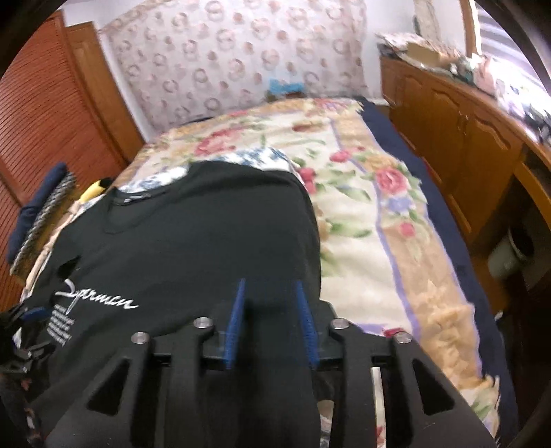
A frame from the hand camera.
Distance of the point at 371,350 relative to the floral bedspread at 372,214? They're about 49.9 centimetres apart.
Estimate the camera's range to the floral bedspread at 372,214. Close to 50.0 centimetres.
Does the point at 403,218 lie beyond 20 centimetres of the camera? yep
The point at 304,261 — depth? The point at 304,261 sits about 16.4 centimetres away.
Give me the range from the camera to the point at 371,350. 6.3 centimetres.
